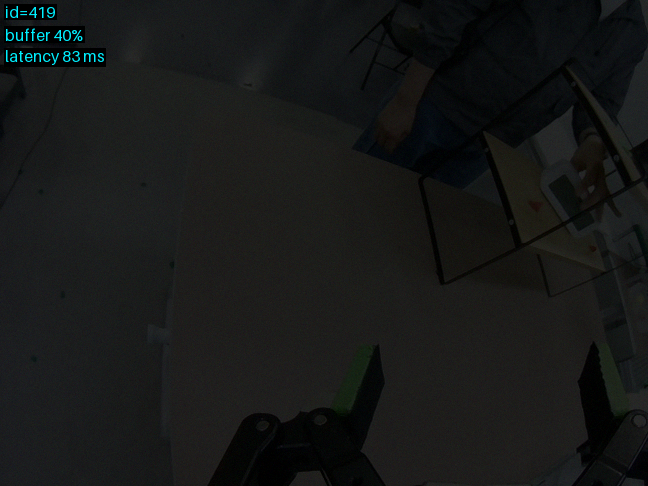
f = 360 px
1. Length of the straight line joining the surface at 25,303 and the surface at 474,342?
1.20 metres
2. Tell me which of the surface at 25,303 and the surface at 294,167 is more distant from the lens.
the surface at 25,303
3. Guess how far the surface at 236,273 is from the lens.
0.46 metres
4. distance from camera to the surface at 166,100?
1.36 metres
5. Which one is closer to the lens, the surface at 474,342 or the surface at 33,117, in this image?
the surface at 474,342
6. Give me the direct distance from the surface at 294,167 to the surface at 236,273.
0.23 metres
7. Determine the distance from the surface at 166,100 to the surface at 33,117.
0.59 metres
